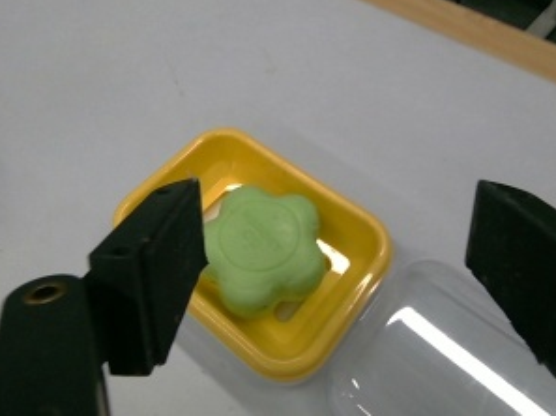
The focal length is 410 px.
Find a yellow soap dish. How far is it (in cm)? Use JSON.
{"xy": [283, 343], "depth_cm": 20.0}
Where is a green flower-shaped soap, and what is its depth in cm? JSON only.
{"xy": [266, 268], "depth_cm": 18.4}
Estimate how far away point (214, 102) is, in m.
0.303
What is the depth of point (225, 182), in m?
0.251
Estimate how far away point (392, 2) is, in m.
0.393
